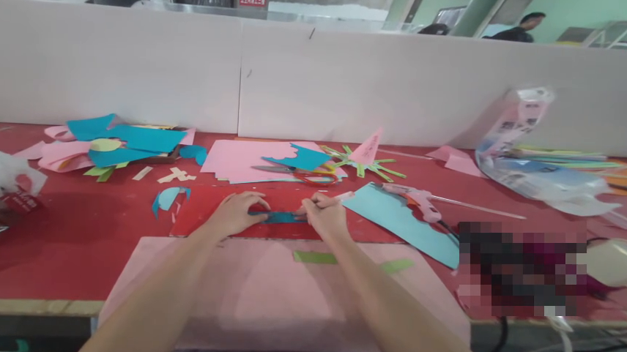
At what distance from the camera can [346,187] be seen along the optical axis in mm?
581

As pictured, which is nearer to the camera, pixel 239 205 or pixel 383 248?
pixel 239 205

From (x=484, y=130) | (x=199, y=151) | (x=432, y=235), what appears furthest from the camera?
(x=484, y=130)

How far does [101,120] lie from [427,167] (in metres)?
0.976

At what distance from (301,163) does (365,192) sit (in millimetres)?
174

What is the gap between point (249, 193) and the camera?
42.8 centimetres

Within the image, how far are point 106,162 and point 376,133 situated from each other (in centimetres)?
66.9

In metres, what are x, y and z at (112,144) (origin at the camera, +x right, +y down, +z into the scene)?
(-0.499, -0.099, 0.474)

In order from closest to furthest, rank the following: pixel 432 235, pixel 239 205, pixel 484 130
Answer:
pixel 239 205, pixel 432 235, pixel 484 130

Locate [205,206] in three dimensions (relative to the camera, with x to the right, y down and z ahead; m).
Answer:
(-0.204, 0.080, 0.419)

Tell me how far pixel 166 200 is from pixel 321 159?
1.353ft

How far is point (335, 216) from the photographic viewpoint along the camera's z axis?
40.3 cm

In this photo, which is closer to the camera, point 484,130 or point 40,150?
point 40,150

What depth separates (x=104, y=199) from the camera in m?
0.376

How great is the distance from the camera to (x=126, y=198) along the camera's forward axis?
0.390 metres

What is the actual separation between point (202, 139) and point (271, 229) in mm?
434

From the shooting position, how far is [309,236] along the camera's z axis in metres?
0.424

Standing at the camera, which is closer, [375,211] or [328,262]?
[328,262]

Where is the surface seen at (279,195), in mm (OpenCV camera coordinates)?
(-73, 54, 493)

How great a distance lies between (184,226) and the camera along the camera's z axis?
1.226ft

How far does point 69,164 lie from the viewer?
40.0cm

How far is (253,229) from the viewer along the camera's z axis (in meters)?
0.403

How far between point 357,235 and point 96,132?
0.719 m
